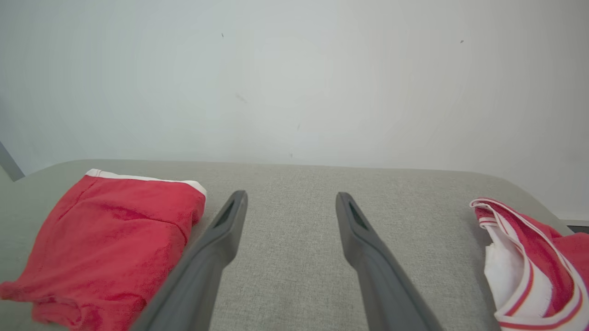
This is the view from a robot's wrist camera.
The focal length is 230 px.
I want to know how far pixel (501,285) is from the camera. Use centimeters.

17.4

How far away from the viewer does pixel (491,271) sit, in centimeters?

18.6

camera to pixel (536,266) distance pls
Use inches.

6.9

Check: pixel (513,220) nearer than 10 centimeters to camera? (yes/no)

no

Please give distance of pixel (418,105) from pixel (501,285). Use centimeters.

45.3

